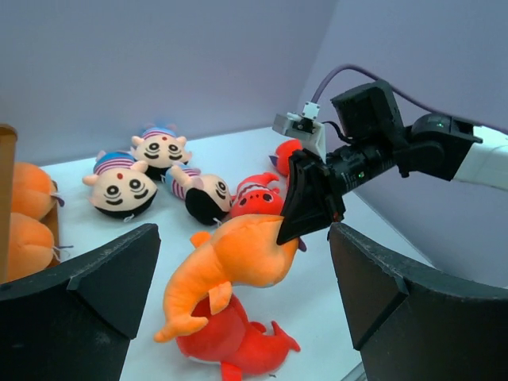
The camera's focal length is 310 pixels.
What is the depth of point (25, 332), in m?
0.06
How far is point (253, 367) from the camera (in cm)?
47.2
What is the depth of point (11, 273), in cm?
43.7
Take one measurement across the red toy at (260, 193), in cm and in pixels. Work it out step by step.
Real size ≈ 9.9 cm
Opposite edges: (235, 195), (277, 193)
Size in the image = √((277 − 235)² + (195 − 193)²) = 42 px
